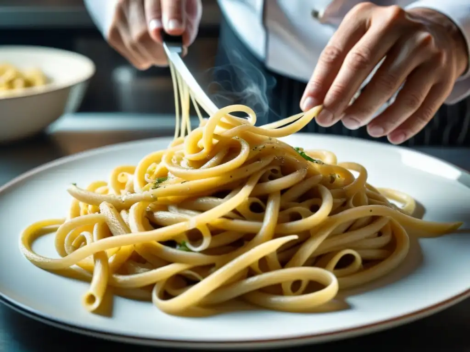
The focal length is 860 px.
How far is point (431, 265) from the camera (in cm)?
41.2
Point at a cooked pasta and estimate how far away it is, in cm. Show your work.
Position in the image: (231, 220)
Endpoints: (23, 233), (461, 223)
Apparent span = sqrt((461 - 23)^2 + (233 - 223)^2) = 438 px
Physical span: about 22.0 cm
Distance = focal length * physical span / apparent span = 860 * 22.0 / 438 = 43.2 cm
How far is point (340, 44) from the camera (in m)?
0.472
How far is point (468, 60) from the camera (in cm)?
52.3
